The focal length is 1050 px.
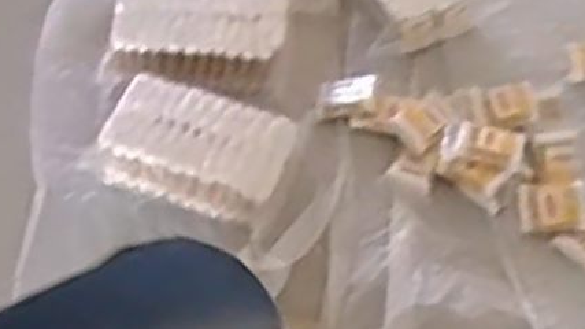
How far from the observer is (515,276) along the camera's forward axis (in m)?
1.147

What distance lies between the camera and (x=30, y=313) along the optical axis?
516 mm

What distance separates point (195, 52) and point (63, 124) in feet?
0.593

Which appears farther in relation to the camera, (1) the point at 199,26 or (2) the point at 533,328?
(1) the point at 199,26

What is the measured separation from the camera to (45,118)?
1.258 metres

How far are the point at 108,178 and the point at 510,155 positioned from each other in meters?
0.451

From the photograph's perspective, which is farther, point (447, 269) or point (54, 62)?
point (54, 62)

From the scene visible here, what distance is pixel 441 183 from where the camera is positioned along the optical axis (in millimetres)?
1197

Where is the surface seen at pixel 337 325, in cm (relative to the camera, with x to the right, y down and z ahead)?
(4.8, 17.1, 112.0)

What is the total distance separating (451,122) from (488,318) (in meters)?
0.232

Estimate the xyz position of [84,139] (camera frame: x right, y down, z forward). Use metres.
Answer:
(-0.248, -0.030, 1.245)

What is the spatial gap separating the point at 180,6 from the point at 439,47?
320 millimetres

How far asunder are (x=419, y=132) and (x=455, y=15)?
7.36 inches

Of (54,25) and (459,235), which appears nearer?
(459,235)

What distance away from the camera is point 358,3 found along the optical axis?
1330 millimetres

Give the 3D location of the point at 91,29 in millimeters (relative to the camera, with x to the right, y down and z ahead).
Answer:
(-247, -166, 1290)

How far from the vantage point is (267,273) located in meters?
1.144

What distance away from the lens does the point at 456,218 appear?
1.183m

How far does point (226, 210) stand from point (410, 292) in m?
0.223

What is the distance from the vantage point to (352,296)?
1138mm

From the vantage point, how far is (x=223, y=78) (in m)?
1.262
